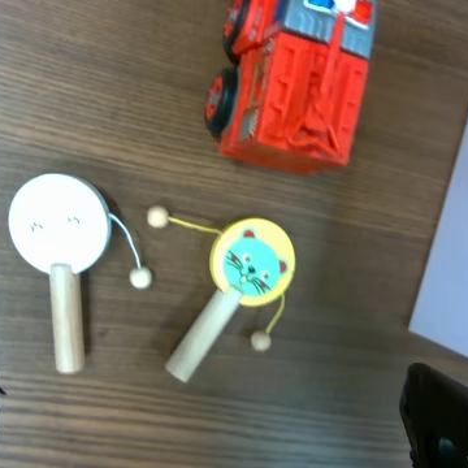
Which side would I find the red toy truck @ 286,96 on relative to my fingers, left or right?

right

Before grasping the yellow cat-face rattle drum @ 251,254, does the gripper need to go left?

nope

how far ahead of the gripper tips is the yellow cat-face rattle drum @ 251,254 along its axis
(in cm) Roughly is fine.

approximately 14 centimetres

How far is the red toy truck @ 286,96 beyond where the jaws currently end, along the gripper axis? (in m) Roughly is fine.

approximately 0.11 metres

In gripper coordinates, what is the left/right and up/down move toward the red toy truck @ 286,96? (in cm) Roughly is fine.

4 centimetres right, then 5 centimetres up

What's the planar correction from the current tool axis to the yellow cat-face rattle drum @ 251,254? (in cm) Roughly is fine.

3 centimetres right, then 4 centimetres down

